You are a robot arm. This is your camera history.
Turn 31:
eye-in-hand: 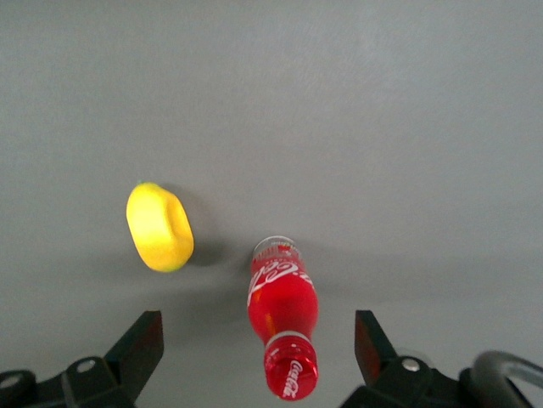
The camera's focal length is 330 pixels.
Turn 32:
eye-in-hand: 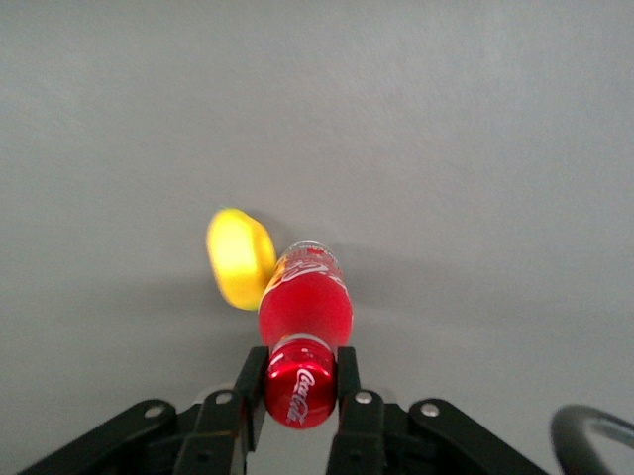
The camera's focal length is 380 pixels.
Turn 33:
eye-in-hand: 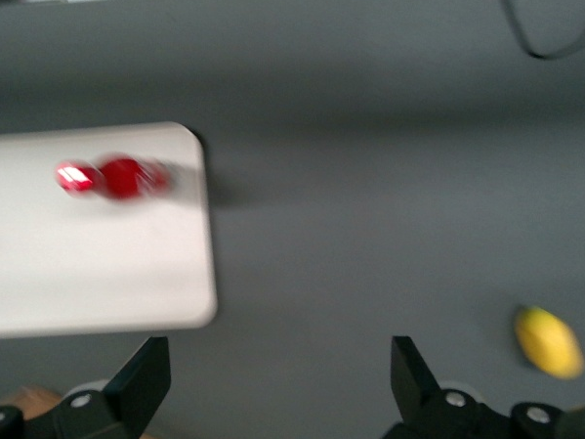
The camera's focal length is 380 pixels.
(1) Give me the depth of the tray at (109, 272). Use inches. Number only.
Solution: 20.2
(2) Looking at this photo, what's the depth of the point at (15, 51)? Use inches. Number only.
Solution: 19.5
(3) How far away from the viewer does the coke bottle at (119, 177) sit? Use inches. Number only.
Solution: 13.4
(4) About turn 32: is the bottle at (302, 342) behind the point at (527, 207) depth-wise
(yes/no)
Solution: no
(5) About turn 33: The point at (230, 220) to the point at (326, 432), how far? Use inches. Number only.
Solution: 12.7
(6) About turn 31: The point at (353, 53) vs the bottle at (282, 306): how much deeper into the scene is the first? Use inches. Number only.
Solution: 4.3
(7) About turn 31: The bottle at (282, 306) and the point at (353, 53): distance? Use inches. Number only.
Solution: 9.6
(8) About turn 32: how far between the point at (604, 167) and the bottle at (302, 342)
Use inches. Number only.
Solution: 13.0
